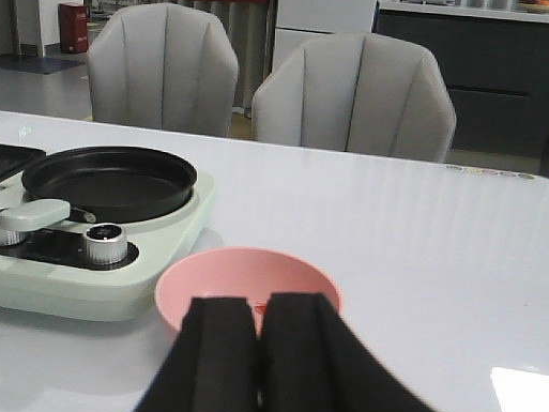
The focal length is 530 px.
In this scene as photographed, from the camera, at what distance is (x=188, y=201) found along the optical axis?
49.4 centimetres

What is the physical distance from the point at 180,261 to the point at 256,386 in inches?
12.42

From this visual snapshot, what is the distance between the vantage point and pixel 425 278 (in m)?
0.533

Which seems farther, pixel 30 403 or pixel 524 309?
pixel 524 309

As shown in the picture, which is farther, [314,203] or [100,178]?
[314,203]

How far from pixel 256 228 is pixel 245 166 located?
0.693 ft

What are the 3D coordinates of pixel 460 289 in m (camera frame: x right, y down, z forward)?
(0.178, 0.080, 0.522)

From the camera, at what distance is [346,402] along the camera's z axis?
0.080 m

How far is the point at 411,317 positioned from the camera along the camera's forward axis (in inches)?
18.45

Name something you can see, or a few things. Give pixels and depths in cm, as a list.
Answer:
- pink bowl (247, 287): 42.8 cm

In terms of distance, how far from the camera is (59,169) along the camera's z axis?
0.531 metres

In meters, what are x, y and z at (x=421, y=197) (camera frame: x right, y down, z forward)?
(0.201, -0.012, 0.737)

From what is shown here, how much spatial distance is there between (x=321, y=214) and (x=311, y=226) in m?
0.037

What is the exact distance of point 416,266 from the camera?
1.821 feet

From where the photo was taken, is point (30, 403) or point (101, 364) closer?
point (30, 403)

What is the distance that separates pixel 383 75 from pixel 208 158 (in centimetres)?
65.7

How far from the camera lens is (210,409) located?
0.080 m

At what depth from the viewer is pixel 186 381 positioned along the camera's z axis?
0.084 m
